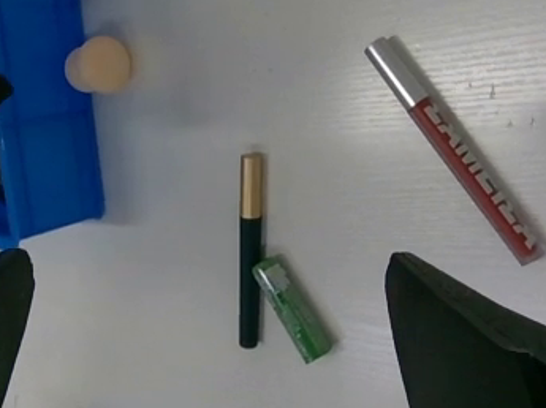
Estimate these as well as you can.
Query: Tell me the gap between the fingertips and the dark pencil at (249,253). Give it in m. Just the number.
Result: 0.251
